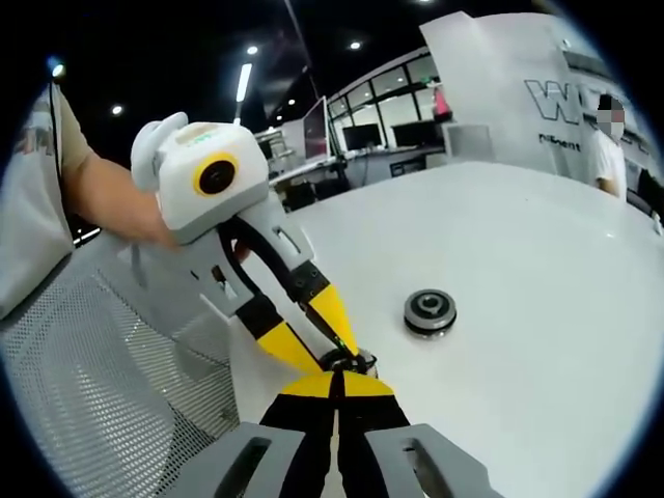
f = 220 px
which is deeper the spot at pixel (320, 288) or the spot at pixel (265, 139)
the spot at pixel (265, 139)
Estimate how far from the lens the spot at pixel (257, 105) is. (in feet) Round it.
10 feet
Guess how far the spot at pixel (291, 125) is from the lens. (in feet) Round it.
13 feet
Between the spot at pixel (257, 105) and the spot at pixel (392, 322), how far is it, in feet? Round it.
14 feet
